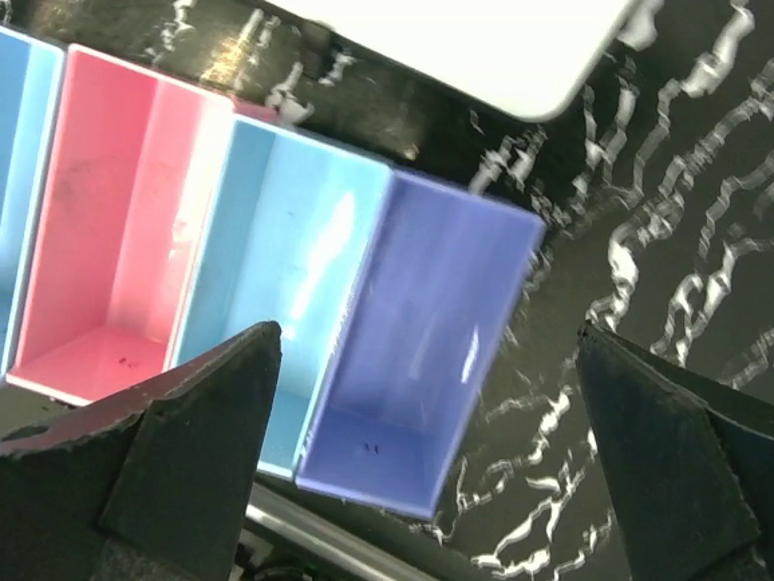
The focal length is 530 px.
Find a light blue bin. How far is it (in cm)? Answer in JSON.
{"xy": [299, 204], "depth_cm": 31.0}
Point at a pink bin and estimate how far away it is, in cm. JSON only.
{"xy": [141, 137], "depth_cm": 29.4}
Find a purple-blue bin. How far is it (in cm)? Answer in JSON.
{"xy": [445, 273], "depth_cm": 32.0}
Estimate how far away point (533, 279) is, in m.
0.323
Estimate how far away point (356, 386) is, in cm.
33.7
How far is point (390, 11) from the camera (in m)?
0.261
